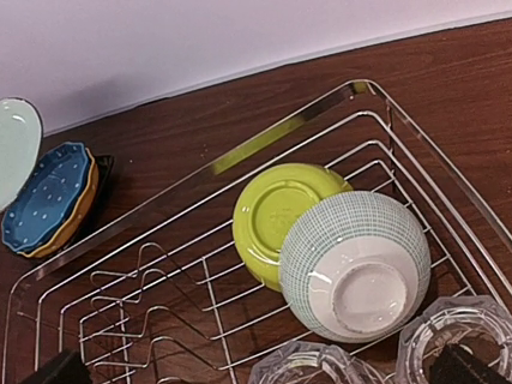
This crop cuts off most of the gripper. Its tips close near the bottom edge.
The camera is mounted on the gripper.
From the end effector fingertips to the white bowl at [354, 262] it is 6 inches.
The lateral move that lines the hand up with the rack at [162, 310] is 4 inches left.
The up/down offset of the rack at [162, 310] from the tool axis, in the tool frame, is 9 inches down.
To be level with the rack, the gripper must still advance 9 inches.
